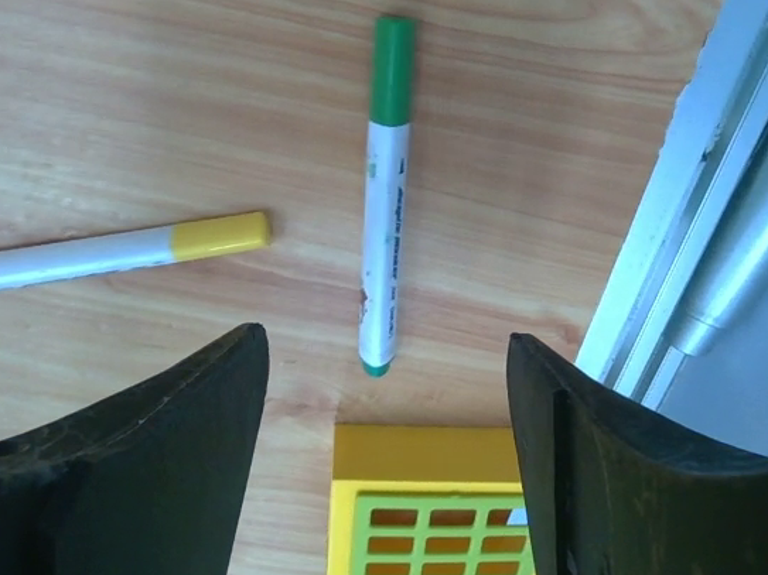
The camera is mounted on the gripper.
To list the green marker located at (388, 215) after the yellow marker located at (85, 257) when naming things across the image from one edge to the other, which edge, right or left, do you begin at? Answer: Left
From the viewpoint of someone facing the lens, which side is the yellow block located at (423, 527) on when compared to the yellow marker located at (85, 257), right or left? Answer: Left
With y measured upward from the image's bottom edge, is the y of the yellow block located at (423, 527) greater than the y of the yellow marker located at (85, 257)? Answer: No
